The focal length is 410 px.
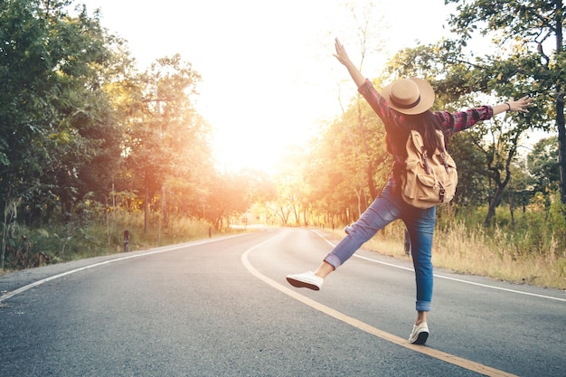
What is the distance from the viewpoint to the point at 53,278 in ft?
24.1

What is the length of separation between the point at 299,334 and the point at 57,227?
47.1 ft

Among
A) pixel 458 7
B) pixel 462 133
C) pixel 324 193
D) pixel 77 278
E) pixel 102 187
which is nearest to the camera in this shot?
pixel 77 278

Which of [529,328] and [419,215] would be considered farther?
[529,328]

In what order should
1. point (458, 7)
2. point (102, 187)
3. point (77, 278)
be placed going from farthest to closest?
point (102, 187)
point (458, 7)
point (77, 278)

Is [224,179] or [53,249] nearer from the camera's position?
[53,249]

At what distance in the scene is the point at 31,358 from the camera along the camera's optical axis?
2938 mm

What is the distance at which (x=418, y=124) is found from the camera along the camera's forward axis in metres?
3.05

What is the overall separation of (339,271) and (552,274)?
4.20 m

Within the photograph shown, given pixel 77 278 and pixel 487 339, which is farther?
pixel 77 278

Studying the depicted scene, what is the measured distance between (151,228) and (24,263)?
14.9m

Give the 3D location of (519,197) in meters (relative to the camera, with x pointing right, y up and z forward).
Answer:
(20.44, -0.78, 35.34)

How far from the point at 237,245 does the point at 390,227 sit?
30.0ft

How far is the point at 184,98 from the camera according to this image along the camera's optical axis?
26703mm

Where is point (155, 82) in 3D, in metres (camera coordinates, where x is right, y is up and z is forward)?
(-8.04, 6.65, 25.69)

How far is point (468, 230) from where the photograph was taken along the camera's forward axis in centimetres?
1641

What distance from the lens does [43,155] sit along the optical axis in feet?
37.0

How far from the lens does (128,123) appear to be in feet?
73.3

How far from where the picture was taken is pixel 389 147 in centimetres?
323

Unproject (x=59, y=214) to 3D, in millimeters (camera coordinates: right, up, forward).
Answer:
(-9748, -1142, 17812)

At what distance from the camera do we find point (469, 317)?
14.5 ft

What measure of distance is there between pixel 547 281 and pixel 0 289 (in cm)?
925

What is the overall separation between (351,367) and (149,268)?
23.1 feet
